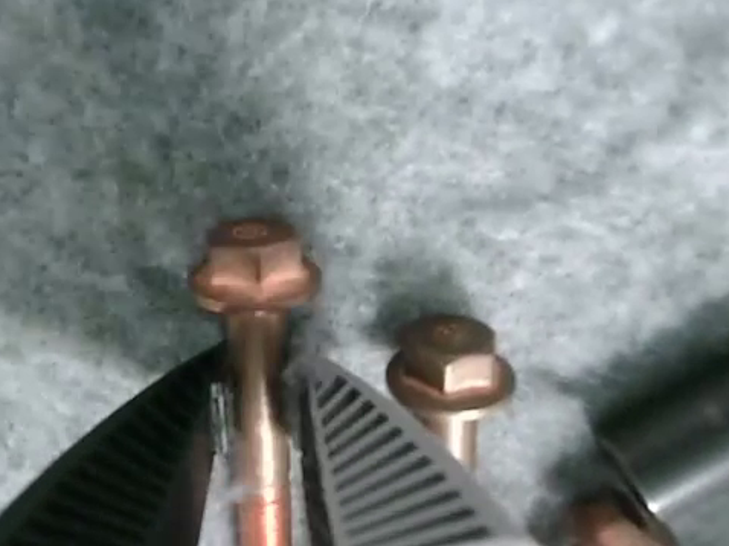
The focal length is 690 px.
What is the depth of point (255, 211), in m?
0.11
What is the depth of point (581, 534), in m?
0.13
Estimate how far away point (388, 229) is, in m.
0.11
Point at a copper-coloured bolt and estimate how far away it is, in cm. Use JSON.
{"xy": [447, 372], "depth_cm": 10.7}
